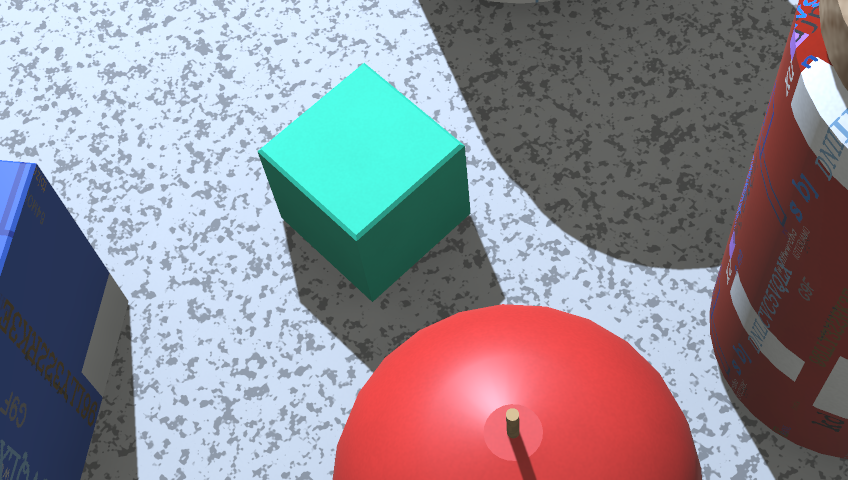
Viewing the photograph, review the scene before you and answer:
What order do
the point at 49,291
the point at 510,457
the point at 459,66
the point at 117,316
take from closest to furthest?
the point at 510,457 → the point at 49,291 → the point at 117,316 → the point at 459,66

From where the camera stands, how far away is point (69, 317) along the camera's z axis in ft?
1.029

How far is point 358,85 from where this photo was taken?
336 mm

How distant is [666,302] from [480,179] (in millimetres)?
63

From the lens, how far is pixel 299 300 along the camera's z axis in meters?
0.350

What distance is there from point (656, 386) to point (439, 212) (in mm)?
93

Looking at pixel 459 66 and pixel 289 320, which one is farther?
pixel 459 66

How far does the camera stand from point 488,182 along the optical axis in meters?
0.363

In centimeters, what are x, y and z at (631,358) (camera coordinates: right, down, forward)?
(4.4, 2.5, 27.1)

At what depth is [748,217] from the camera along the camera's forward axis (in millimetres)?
273

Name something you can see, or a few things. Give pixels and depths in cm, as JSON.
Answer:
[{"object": "cube", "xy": [368, 180], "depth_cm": 32.2}]

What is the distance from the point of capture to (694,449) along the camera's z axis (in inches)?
10.77

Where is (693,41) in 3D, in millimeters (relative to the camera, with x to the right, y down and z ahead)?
(80, -59, 380)

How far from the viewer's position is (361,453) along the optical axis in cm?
26.4

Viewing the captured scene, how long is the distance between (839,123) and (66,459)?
205mm

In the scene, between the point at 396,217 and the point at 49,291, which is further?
the point at 396,217

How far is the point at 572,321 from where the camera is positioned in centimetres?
27.5

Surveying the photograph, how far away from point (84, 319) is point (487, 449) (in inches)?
4.90
